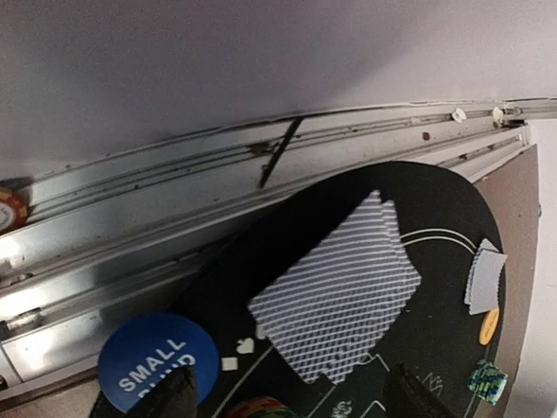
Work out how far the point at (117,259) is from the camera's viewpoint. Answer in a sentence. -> It's roughly 4.7 inches from the lens.
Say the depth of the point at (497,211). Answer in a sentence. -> That's 11.0 inches.
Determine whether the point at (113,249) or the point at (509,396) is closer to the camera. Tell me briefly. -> Should be the point at (113,249).
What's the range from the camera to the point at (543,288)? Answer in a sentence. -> The point at (543,288) sits about 17.0 inches away.
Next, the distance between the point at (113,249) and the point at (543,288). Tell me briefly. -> Approximately 25.6 inches.
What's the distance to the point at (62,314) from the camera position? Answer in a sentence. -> It's roughly 4.1 inches from the lens.
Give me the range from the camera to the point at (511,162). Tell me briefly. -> Roughly 11.8 inches.
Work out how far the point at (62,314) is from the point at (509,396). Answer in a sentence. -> The distance is about 32.1 inches.
